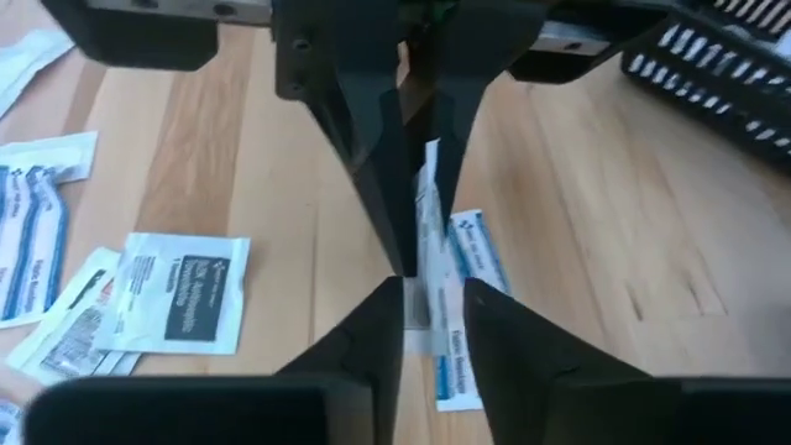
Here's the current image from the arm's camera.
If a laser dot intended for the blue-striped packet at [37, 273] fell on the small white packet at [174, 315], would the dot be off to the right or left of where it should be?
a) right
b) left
a
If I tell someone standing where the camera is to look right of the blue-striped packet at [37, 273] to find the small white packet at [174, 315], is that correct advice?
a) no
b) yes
b
